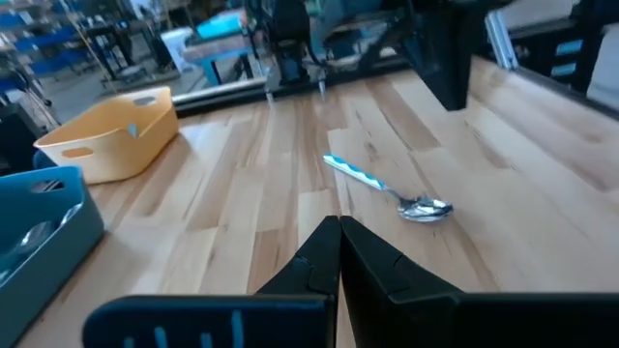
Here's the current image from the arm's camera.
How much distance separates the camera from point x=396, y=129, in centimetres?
About 43.1 cm.

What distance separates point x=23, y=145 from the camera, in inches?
About 108.7 in.

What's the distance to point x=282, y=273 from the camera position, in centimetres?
About 6.6 cm.

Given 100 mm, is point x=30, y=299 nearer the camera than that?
No.

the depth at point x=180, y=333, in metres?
About 0.035 m.

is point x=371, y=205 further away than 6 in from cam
Yes.

